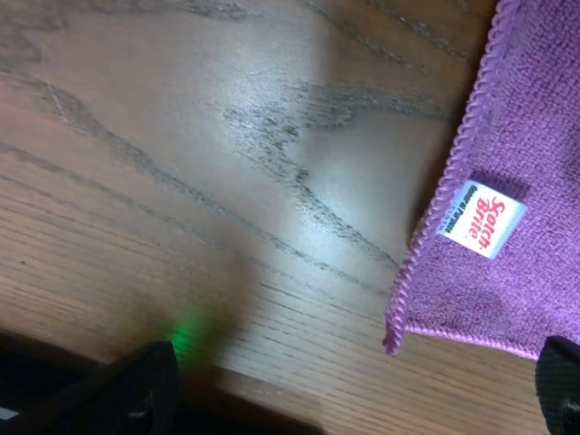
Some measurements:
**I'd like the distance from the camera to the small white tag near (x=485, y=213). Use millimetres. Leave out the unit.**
124

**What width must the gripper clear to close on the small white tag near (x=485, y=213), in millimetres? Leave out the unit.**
21

